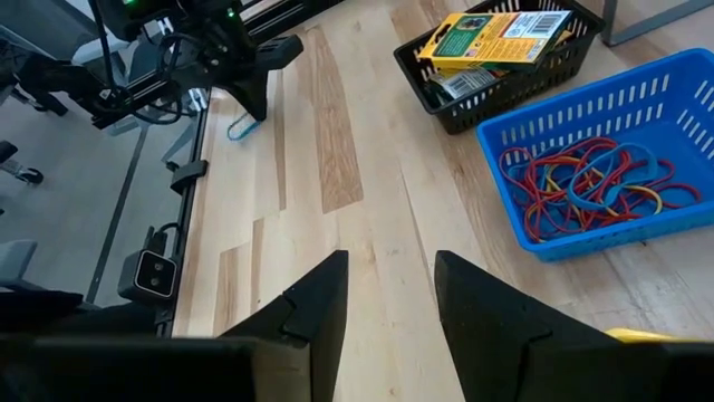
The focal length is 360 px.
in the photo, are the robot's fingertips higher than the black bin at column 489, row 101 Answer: No.
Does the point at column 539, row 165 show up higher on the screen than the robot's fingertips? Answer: Yes.
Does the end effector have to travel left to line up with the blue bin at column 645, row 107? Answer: no
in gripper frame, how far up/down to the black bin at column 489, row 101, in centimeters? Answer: In the gripper's frame, the vertical correction needed to align with the black bin at column 489, row 101 is 2.8 centimetres up.
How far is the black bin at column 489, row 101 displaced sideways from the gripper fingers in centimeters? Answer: For the fingers to line up with the black bin at column 489, row 101, the hand should shift 10.7 centimetres to the right.
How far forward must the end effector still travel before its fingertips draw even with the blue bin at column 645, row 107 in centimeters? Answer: The forward offset of the blue bin at column 645, row 107 from the gripper's fingertips along the tool axis is 18.4 centimetres.
